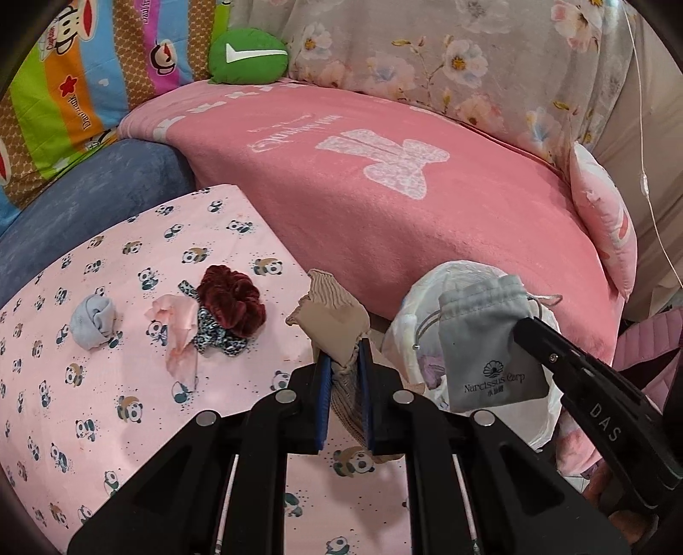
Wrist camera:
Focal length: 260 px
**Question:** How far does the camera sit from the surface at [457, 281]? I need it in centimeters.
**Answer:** 33.8 centimeters.

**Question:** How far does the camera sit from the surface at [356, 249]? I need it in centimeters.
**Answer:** 41.8 centimeters.

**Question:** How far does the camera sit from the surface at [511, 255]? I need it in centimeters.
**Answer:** 33.1 centimeters.

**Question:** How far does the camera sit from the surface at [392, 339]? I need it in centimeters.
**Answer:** 25.8 centimeters.

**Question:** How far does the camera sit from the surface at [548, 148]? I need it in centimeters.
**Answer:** 62.5 centimeters.

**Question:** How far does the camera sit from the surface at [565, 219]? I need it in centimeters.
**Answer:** 45.0 centimeters.

